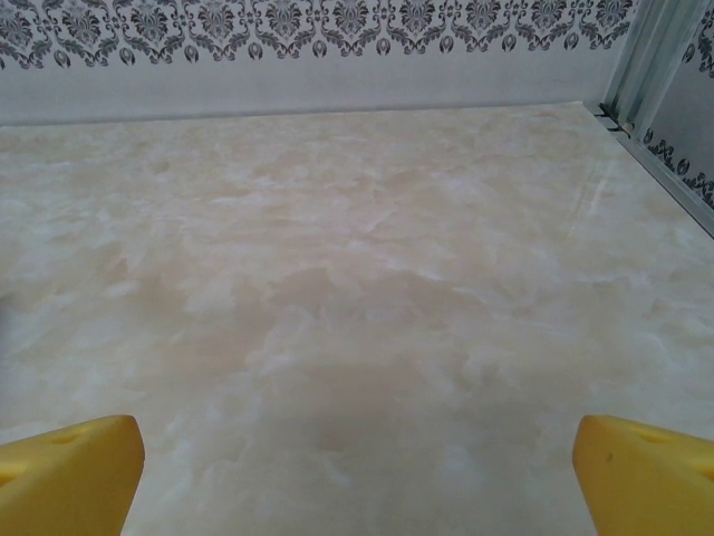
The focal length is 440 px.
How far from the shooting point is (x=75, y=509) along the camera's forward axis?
0.073m

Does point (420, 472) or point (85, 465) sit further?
point (420, 472)

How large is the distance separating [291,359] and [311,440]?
1.70 inches

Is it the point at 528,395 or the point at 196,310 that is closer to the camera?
the point at 528,395

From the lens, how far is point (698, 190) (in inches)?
14.87

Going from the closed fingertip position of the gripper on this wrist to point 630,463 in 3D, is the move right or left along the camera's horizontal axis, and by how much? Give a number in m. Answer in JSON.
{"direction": "right", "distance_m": 0.048}

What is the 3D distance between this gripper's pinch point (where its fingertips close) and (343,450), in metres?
0.097

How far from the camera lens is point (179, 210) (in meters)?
0.302

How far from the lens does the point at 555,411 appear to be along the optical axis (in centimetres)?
19.3

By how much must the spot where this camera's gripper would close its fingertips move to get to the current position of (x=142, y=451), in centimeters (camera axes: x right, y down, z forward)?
(-4.8, 0.4, 0.2)

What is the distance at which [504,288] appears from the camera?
0.246 metres

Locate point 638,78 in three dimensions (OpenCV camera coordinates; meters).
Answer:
(0.272, -0.188, 0.420)

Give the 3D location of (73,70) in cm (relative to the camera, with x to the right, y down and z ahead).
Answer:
(-26.7, -18.9, 40.7)

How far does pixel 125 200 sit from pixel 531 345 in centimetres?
28.4

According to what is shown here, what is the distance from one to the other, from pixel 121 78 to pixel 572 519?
1.579ft

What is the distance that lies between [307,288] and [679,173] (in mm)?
374

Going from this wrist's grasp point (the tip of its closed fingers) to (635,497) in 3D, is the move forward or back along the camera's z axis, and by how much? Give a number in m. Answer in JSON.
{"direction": "back", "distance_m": 0.018}

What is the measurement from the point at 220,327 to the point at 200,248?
6.8 centimetres

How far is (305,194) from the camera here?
0.313m

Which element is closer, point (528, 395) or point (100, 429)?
point (100, 429)

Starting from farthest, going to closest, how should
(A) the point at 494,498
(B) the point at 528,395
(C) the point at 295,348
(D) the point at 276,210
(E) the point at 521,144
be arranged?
(E) the point at 521,144
(D) the point at 276,210
(C) the point at 295,348
(B) the point at 528,395
(A) the point at 494,498

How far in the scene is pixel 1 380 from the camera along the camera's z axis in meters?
0.208

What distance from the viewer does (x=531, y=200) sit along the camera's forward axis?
305mm

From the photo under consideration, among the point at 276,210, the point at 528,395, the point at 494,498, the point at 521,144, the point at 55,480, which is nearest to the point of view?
the point at 55,480

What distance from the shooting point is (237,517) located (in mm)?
164

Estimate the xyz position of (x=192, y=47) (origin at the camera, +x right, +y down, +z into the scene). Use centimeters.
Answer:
(-15.2, -20.7, 40.1)

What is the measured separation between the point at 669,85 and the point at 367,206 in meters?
0.329
